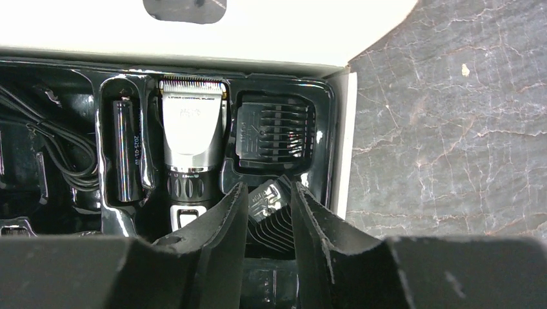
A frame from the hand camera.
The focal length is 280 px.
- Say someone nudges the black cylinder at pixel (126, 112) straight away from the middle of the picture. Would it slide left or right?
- left
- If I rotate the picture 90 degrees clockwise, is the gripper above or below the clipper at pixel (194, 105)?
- below
